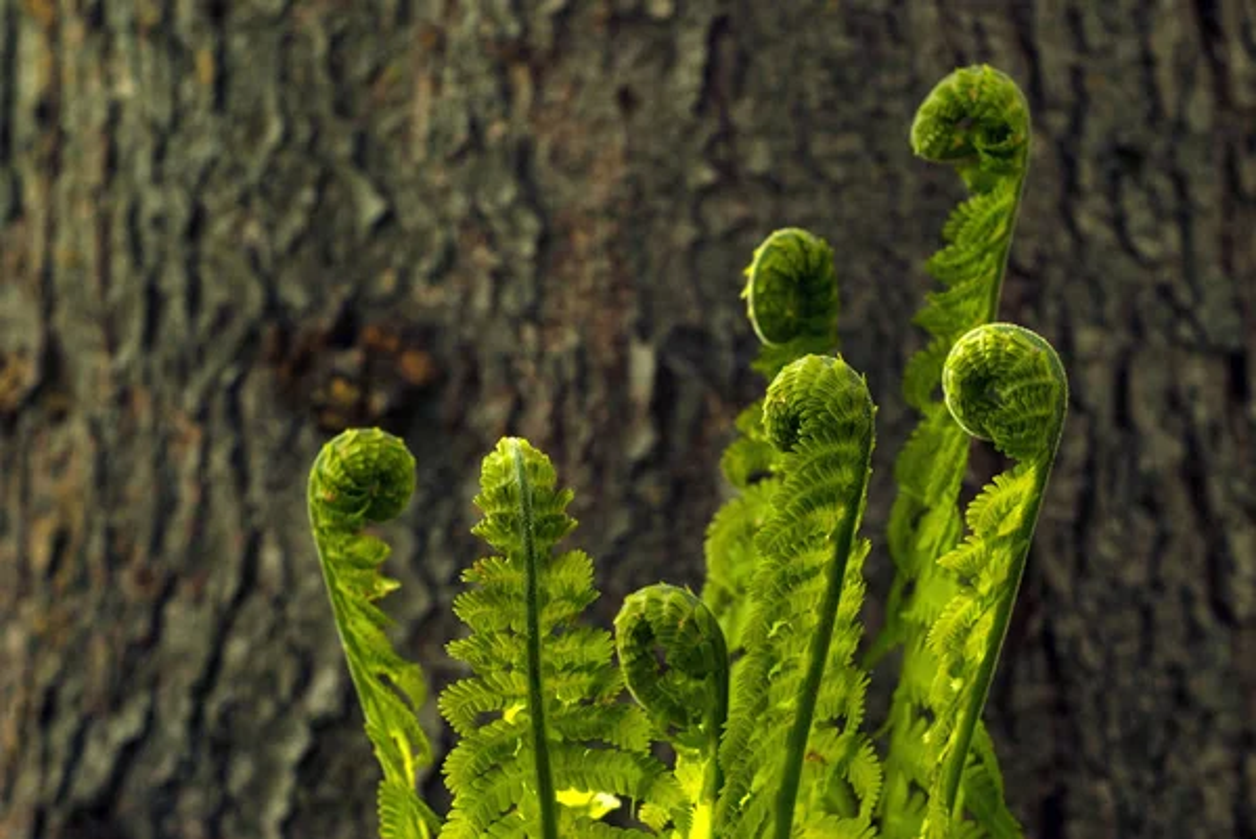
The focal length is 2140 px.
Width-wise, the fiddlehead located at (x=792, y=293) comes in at 0.03m.
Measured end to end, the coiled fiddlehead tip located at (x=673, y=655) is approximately 0.04m.
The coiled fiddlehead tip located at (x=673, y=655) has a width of 0.03m.
